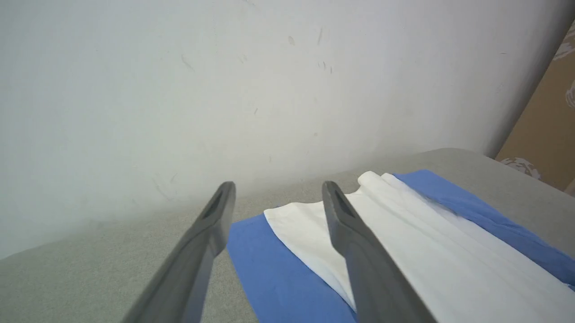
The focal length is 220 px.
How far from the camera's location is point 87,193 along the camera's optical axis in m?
0.439

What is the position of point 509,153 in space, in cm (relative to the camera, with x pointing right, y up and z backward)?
(91.6, 1.0, -86.6)

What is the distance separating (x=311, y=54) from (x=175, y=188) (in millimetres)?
411

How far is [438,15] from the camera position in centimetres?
48.9

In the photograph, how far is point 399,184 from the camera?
1.351 ft

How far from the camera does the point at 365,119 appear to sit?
0.574 m

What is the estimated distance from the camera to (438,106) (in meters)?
0.657

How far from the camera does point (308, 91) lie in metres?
0.473

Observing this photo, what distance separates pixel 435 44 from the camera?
529 millimetres

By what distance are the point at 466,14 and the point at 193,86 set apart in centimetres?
66.2

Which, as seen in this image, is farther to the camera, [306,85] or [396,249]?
[306,85]

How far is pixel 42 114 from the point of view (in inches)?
13.31

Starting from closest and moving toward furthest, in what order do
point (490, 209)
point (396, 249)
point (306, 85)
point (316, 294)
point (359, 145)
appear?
point (316, 294)
point (396, 249)
point (490, 209)
point (306, 85)
point (359, 145)

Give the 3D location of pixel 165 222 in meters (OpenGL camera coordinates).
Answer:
(-0.201, -0.111, -0.366)

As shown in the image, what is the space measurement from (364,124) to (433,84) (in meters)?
0.230

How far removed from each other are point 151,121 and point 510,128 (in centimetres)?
135.7

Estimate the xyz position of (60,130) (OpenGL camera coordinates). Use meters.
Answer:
(-0.384, 0.043, -0.360)

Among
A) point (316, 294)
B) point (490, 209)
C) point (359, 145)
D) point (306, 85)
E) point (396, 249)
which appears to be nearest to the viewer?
point (316, 294)

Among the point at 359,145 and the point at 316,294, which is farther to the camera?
the point at 359,145

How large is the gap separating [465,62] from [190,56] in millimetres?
717

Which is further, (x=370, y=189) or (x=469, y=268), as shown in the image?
(x=370, y=189)

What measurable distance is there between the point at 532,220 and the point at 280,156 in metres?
0.469

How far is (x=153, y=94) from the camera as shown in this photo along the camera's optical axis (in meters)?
0.376
